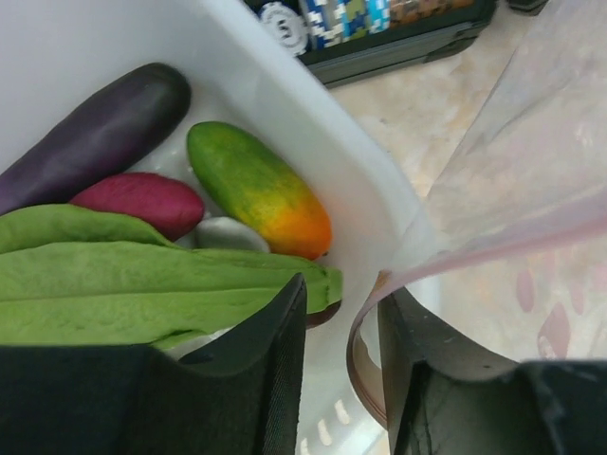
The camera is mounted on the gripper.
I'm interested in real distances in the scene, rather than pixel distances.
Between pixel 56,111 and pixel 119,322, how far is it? Measured point to point, pixel 119,322 and pixel 56,111 are 5.8 in apart.
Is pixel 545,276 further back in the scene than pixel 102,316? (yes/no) Yes.
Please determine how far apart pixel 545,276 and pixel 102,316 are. distance from pixel 545,276 to pixel 102,316 is roughly 12.9 in
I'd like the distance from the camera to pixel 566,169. The camera depth at pixel 566,169 is 12.9 in.
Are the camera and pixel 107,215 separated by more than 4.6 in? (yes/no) Yes.
